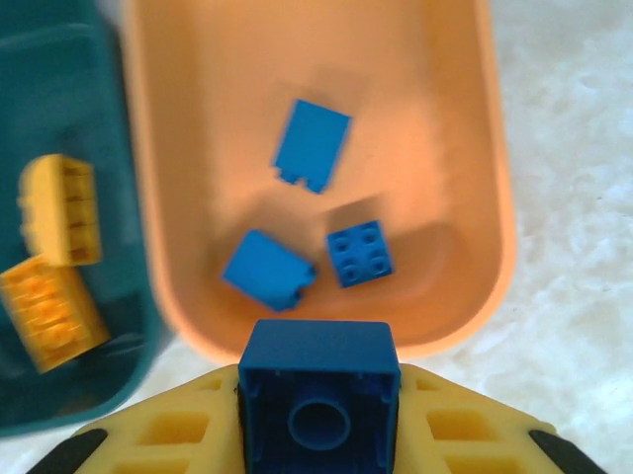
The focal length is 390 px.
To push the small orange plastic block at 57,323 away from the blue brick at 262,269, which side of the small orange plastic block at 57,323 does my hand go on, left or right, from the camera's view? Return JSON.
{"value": "right"}

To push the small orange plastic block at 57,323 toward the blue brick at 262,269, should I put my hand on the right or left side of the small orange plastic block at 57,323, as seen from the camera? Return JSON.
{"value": "left"}

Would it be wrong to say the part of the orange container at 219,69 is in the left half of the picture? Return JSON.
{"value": "no"}

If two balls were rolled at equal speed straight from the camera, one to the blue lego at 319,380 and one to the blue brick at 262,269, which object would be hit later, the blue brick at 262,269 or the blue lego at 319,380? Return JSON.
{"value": "the blue brick"}

